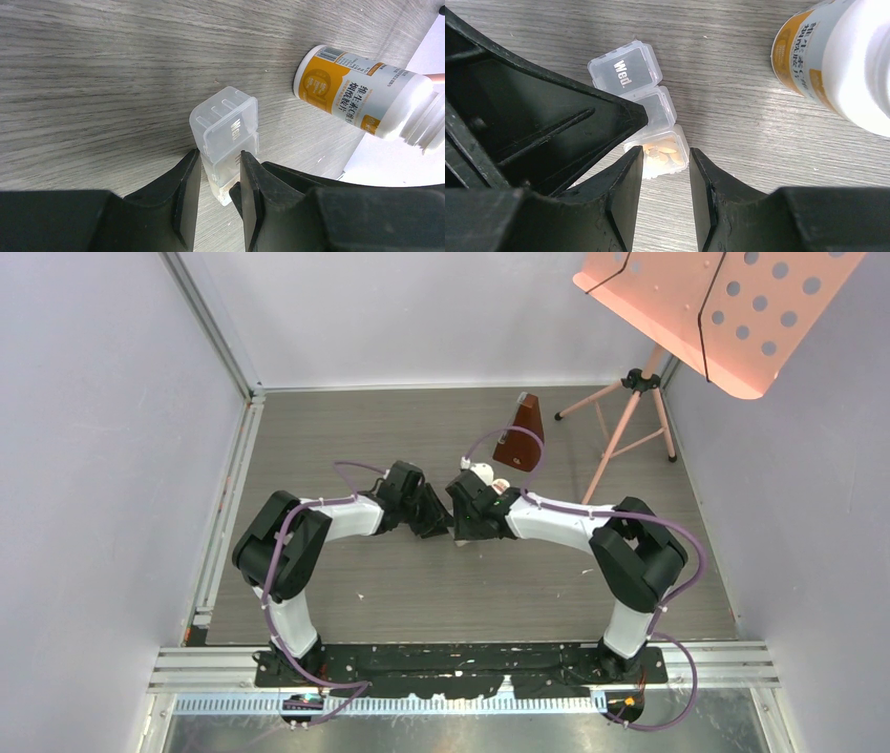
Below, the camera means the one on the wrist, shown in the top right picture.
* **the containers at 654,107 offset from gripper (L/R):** Left 0.006 metres.
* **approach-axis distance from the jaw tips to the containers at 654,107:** 0.018 metres.
